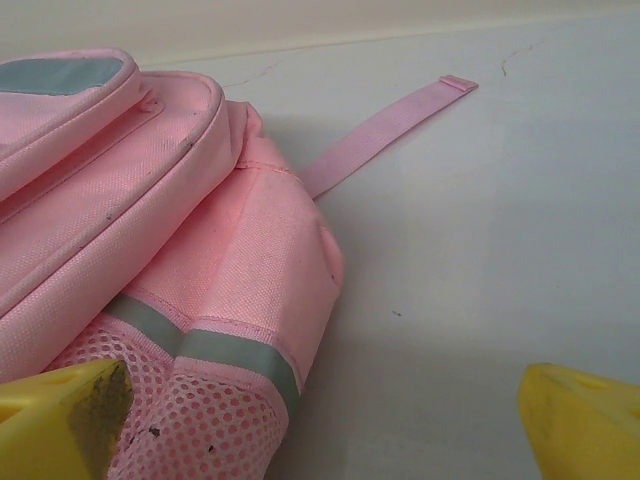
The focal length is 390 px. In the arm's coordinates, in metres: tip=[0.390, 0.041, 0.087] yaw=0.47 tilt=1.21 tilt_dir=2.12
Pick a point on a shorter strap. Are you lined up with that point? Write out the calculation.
Shorter strap: pixel (390, 124)
Where the gripper would land, going straight down: (362, 458)
Gap right in the picture ≈ 0.034 m
Gap up in the picture ≈ 0.207 m
Picture right, in the arm's axes = (cos(yaw), sin(yaw)) = (cos(0.47), sin(0.47)) = (0.892, 0.453)
Picture up, in the arm's axes = (-sin(yaw), cos(yaw)) = (-0.453, 0.892)
Move = gap right * picture right + gap up * picture up = 0.034 * (0.892, 0.453) + 0.207 * (-0.453, 0.892) = (-0.063, 0.200) m
New position = tip + move = (0.390, 0.041) + (-0.063, 0.200) = (0.327, 0.241) m
Distance to move = sqrt((-0.063)^2 + 0.200^2) = 0.210 m
Lined up (within 0.02 m)? 0.210 >= 0.02, so no
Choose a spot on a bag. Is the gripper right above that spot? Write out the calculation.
Bag: pixel (167, 247)
Where the gripper would land, going straight down: (362, 458)
Gap right in the picture ≈ -0.063 m
Gap up in the picture ≈ 0.061 m
Picture right, in the arm's axes = (cos(yaw), sin(yaw)) = (cos(0.47), sin(0.47)) = (0.892, 0.453)
Picture up, in the arm's axes = (-sin(yaw), cos(yaw)) = (-0.453, 0.892)
Move = gap right * picture right + gap up * picture up = -0.063 * (0.892, 0.453) + 0.061 * (-0.453, 0.892) = (-0.084, 0.026) m
New position = tip + move = (0.390, 0.041) + (-0.084, 0.026) = (0.306, 0.067) m
Distance to move = sqrt((-0.084)^2 + 0.026^2) = 0.088 m
Lined up (within 0.02 m)? 0.088 >= 0.02, so no
